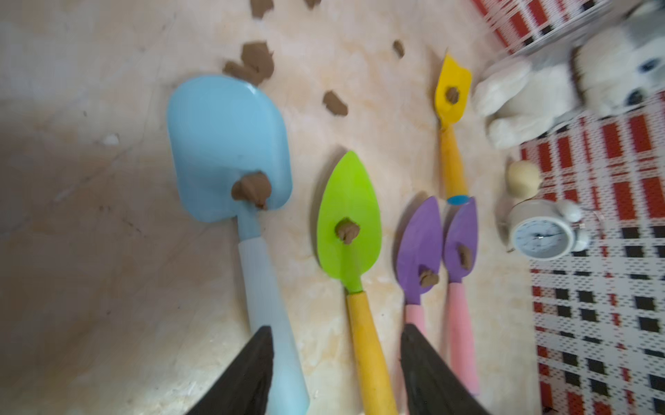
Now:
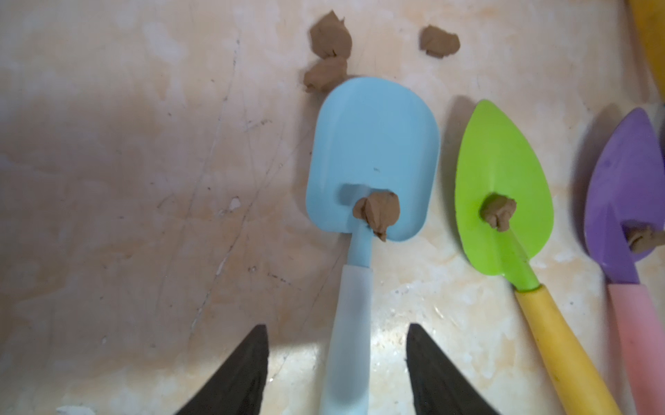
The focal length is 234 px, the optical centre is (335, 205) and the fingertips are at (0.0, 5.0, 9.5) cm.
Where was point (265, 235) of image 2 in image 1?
[135, 181]
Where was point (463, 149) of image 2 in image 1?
[331, 178]
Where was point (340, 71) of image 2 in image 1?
[256, 81]
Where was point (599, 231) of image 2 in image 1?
[406, 266]
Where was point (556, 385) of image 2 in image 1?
[358, 371]
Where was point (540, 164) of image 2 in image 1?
[379, 210]
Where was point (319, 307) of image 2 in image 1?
[172, 268]
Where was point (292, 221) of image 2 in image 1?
[171, 179]
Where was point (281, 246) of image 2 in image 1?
[150, 197]
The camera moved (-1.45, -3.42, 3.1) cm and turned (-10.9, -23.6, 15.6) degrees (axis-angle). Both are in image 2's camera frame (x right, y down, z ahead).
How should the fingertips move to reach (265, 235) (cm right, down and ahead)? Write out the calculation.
Same point in image 1: (135, 181)
Lens distortion: small
With the camera's turn undone = (135, 181) rotated by (10.9, 23.6, -15.6) degrees = (257, 178)
Shift in y = 178 - 235 = -57 px
Pixels from centre = 178 - 205 = -27 px
Depth = (focal length × move down - pixels from centre × move ahead) / shift = (234 × (-3.42) - (-27) × 3.1) / (-57) = (-800.28 - (-83.7)) / (-57) = -716.58 / (-57) = 12.6 cm
Right of the camera = (x - centre x) × depth / focal length = (265 - 335) × 12.6 / 234 = -3.8 cm
Down from the camera = (y - centre y) × depth / focal length = (235 - 205) × 12.6 / 234 = 1.6 cm
From the fingertips = (right, down, depth) - fingertips = (-3.8, 1.6, 12.6) - (0.0, 5.0, 9.5) = (-3.8, -3.4, 3.1) cm
Between the fingers? no
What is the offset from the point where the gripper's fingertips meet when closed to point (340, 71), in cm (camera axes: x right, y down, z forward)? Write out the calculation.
Same point in image 1: (256, 81)
Lens distortion: small, but non-square pixels can throw off triangulation
Depth ≈ 13.9 cm
Right of the camera ≈ 0.3 cm
Down from the camera ≈ -7.5 cm
From the fingertips = (right, down, depth) - fingertips = (0.3, -7.5, 13.9) - (0.0, 5.0, 9.5) = (0.3, -12.5, 4.4) cm
Between the fingers? no
